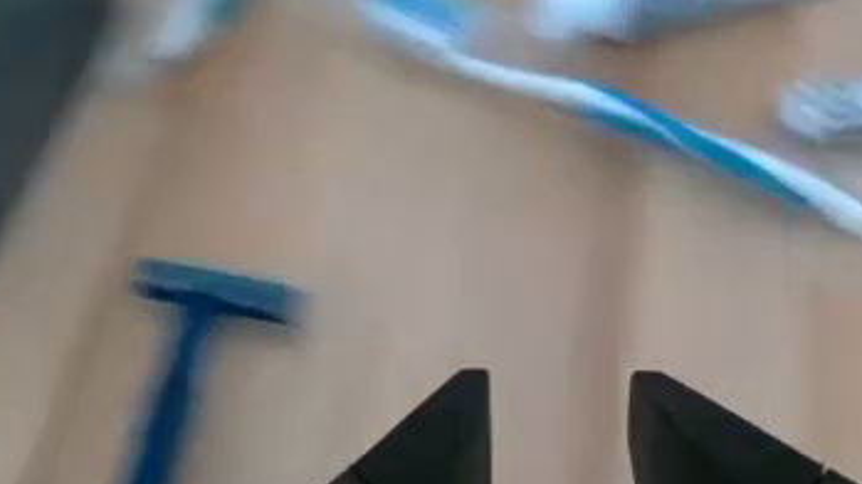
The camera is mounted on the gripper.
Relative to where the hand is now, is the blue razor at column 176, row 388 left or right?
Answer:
From what I can see, left.
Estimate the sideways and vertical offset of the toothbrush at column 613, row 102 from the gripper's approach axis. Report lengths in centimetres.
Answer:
Move the gripper 2.4 cm right and 2.4 cm up.
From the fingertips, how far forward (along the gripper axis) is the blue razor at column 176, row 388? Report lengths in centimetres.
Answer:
7.6 cm ahead.
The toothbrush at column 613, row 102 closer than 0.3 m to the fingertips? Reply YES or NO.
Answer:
YES
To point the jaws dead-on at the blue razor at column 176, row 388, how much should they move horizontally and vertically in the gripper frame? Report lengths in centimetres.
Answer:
The sideways and vertical offset from the gripper's axis to the blue razor at column 176, row 388 is 8.7 cm left and 3.7 cm down.
